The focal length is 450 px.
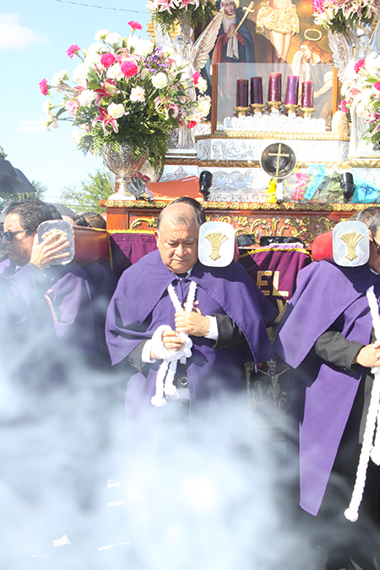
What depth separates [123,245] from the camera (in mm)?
3316

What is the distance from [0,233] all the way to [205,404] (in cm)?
175

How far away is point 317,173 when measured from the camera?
498 cm

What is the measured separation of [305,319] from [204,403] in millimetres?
741

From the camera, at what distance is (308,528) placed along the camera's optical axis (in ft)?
9.43

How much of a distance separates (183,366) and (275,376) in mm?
1383

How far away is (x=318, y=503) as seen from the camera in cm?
255

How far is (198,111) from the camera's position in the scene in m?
4.18

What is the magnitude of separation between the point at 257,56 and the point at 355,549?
6.21 meters

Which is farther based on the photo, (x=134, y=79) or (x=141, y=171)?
(x=141, y=171)

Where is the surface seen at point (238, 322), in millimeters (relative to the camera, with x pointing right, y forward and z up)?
(266, 2449, -204)

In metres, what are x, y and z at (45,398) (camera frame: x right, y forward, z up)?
(-0.85, 2.62, -0.66)

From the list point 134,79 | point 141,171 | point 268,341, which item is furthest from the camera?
point 141,171

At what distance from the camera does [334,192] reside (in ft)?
16.1

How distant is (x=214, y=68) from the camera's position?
6.29 m

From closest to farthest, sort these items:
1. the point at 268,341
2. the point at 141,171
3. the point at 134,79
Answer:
the point at 268,341
the point at 134,79
the point at 141,171

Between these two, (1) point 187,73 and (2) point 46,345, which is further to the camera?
(1) point 187,73

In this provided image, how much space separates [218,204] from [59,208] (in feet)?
5.33

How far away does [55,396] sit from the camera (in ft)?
8.70

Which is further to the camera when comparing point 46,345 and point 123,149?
point 123,149

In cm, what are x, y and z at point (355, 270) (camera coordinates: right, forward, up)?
(92, 250, 8)

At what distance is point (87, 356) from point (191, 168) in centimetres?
367

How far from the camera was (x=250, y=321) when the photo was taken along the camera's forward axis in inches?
97.2
